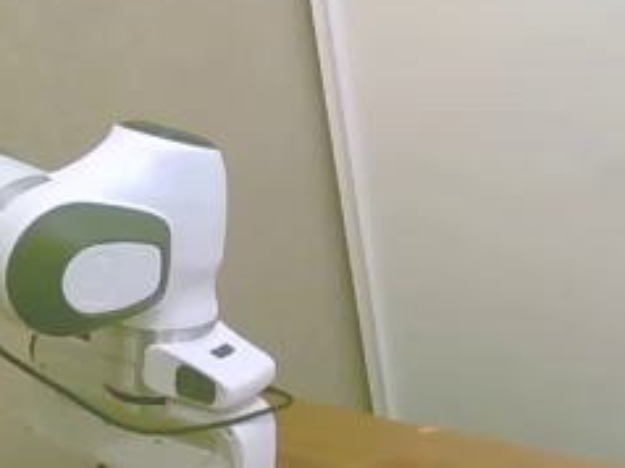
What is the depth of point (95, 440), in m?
0.76
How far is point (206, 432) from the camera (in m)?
0.72
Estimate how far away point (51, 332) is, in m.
0.62
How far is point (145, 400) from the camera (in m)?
0.72
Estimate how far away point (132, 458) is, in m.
0.75
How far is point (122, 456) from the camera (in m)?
0.75
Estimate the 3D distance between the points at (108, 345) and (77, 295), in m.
0.10
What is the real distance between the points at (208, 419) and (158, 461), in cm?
6.4
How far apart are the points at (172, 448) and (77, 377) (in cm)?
9.1
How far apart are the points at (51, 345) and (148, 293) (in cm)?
16.7
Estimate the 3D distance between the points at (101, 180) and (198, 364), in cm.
14.0
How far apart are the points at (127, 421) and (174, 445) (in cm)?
4.2
